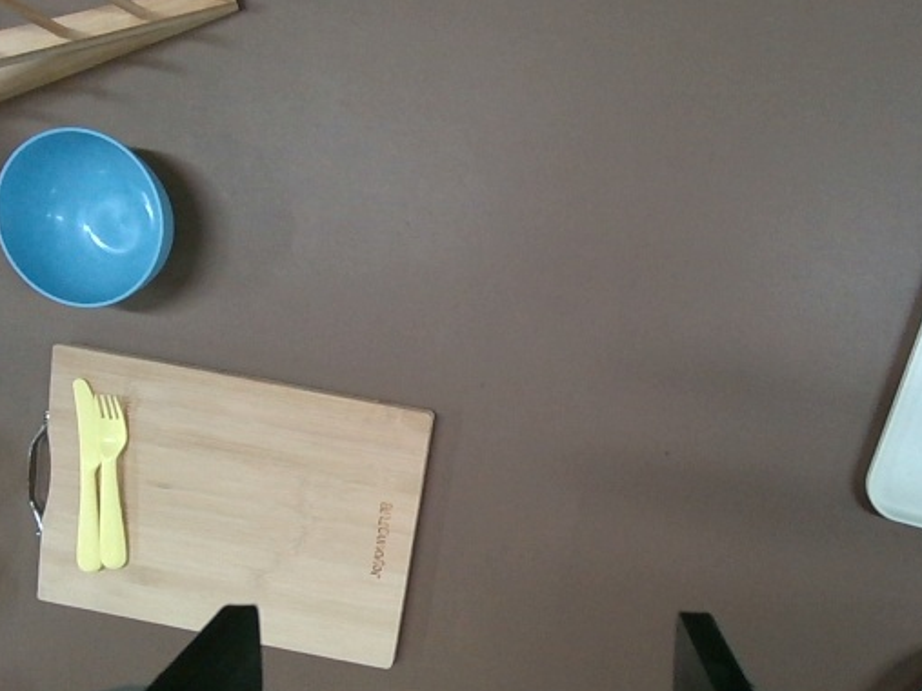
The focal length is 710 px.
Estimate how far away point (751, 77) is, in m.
0.551
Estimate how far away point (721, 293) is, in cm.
58.0
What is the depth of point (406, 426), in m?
0.594
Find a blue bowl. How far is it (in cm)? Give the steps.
Pixel: (80, 208)
Edges: (22, 276), (139, 159)
Apparent span = sqrt((139 - 22)**2 + (276 - 159)**2) = 165 px
Real span ~ 13.1 cm
Distance = focal length * real span / apparent span = 710 * 13.1 / 165 = 56.4 cm
